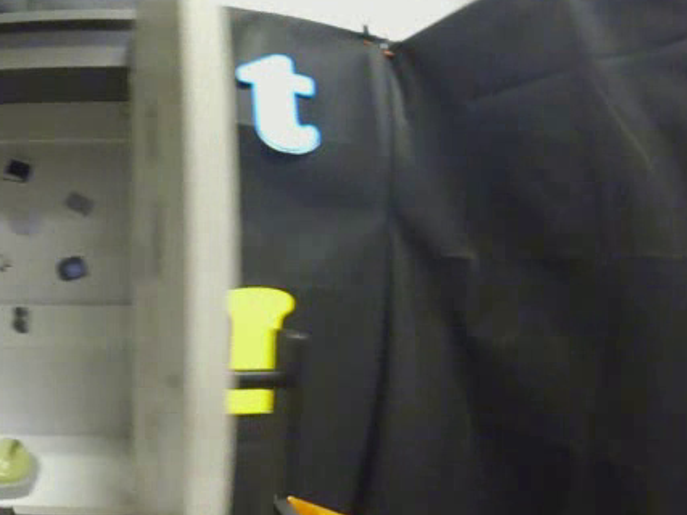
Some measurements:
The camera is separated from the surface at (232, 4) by 102.6 centimeters.
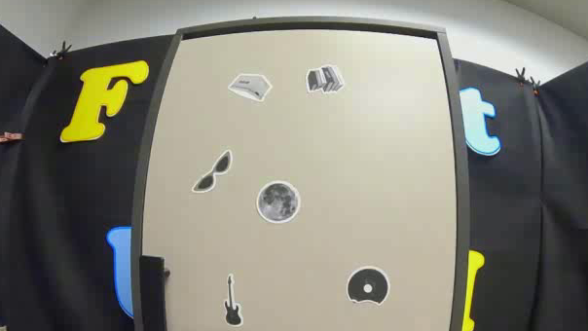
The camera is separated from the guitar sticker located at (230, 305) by 30.6 centimeters.
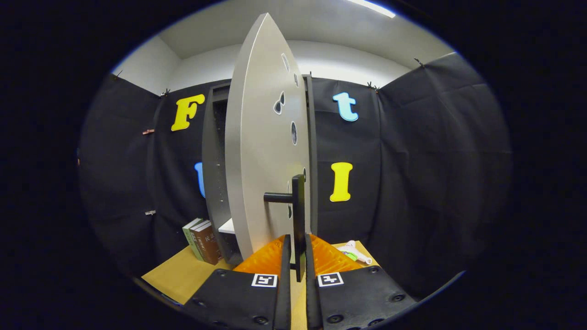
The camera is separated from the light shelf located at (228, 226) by 46.9 centimeters.
